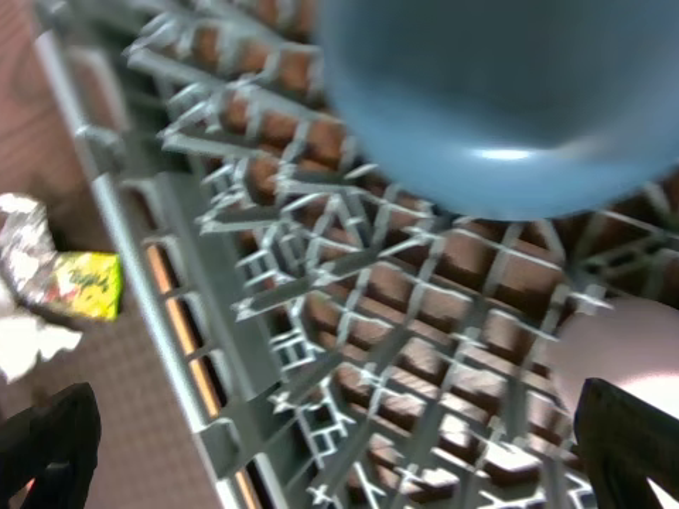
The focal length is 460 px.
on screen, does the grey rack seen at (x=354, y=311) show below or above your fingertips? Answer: Above.
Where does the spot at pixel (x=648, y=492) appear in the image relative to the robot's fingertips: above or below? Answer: Below.
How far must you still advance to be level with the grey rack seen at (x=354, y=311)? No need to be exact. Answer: 0.18 m.
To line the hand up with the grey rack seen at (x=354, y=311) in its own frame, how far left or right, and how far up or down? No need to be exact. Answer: 0.01 m right and 0.09 m down.
